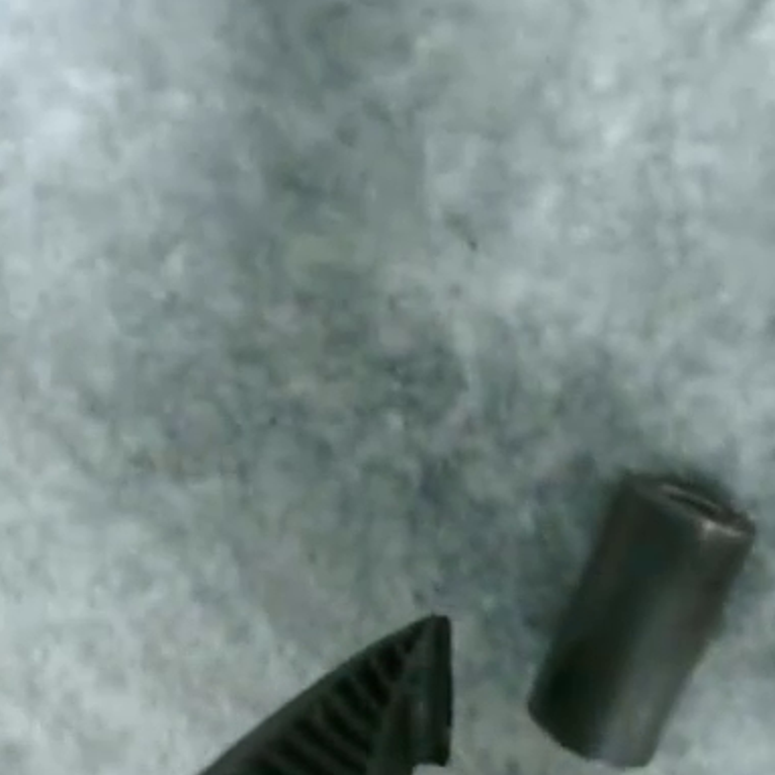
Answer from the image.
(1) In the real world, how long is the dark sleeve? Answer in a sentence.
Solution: I'd put the dark sleeve at 39 mm.
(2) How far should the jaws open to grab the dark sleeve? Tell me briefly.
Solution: 17 mm
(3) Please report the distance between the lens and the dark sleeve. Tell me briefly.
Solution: Estimated at 109 mm.
